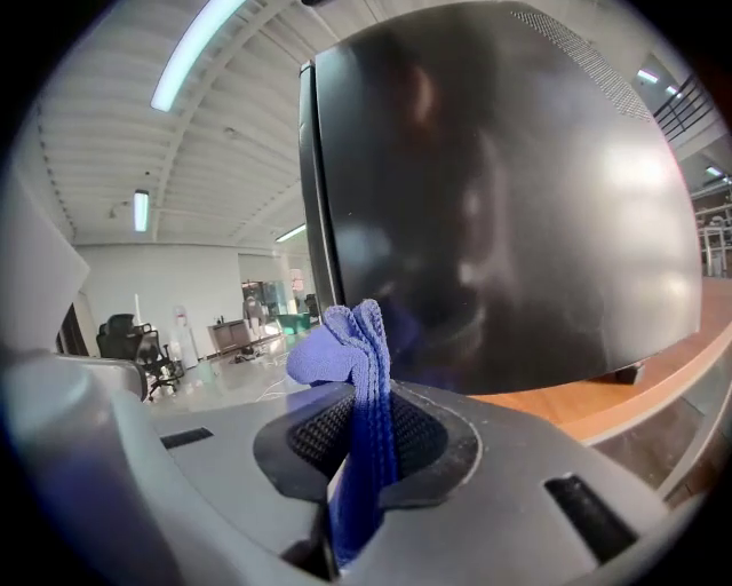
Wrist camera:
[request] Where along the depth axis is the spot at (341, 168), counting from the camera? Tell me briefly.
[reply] Seen from the camera, the spot at (341, 168) lies at a depth of 0.1 meters.
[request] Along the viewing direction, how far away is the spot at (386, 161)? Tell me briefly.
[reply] The distance between the lens and the spot at (386, 161) is 0.1 meters.
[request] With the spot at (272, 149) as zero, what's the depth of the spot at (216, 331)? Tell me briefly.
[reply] The depth of the spot at (216, 331) exceeds that of the spot at (272, 149) by 1.6 meters.
